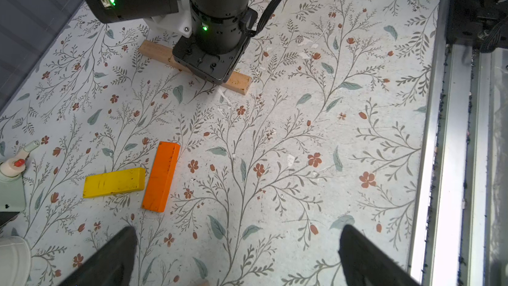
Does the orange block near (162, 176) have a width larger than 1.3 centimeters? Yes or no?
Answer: Yes
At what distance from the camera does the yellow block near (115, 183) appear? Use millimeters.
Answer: The depth is 297 millimeters.
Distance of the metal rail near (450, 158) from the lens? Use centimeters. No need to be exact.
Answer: Close to 24 centimeters.
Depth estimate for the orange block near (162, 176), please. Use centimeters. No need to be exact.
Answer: Roughly 29 centimeters from the viewpoint.
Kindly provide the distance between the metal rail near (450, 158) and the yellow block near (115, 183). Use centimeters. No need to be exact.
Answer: My estimate is 43 centimeters.
